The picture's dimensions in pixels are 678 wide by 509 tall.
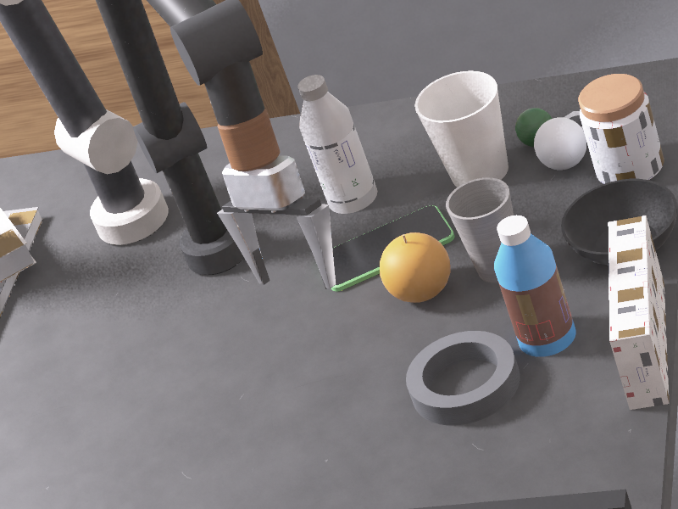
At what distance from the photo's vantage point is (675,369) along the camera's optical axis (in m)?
2.15

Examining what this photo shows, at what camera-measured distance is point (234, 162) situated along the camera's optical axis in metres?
1.94

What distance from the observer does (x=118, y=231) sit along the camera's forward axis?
8.347ft

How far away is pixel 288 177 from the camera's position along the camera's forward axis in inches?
76.28

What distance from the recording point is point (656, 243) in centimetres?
223.3

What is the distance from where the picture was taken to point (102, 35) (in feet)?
11.19

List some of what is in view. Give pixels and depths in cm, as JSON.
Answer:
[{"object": "box", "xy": [637, 313], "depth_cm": 207.0}, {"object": "bottle", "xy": [335, 148], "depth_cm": 242.8}]

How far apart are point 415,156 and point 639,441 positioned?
0.57 m

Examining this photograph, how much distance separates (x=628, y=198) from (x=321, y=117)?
344mm

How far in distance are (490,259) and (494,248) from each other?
0.01m

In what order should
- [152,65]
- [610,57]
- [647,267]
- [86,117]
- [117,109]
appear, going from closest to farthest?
1. [647,267]
2. [152,65]
3. [86,117]
4. [117,109]
5. [610,57]

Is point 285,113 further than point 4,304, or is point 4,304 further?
point 285,113

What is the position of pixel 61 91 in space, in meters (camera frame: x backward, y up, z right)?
(-2.441, 0.178, -0.303)

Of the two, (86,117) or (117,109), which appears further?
(117,109)

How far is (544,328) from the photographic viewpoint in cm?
217.7

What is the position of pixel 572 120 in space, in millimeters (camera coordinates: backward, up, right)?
(-2408, 144, 251)

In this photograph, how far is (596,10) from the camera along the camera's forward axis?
160.45 inches

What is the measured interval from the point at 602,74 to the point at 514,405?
0.54 m
